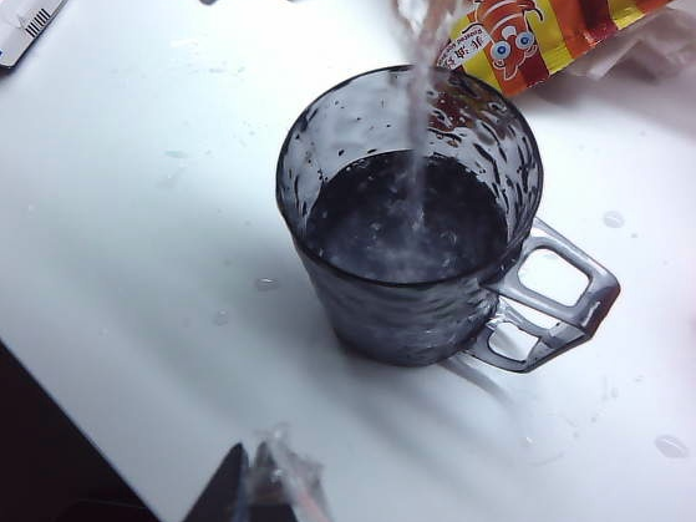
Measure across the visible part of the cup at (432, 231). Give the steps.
Actual span: about 12.4 cm
Edge pixels: (347, 81), (512, 370)
Span in pixels = sqrt((512 - 347)^2 + (370 - 81)^2) = 333 px
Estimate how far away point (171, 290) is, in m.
0.268
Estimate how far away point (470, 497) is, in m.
0.211
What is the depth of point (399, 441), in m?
0.223
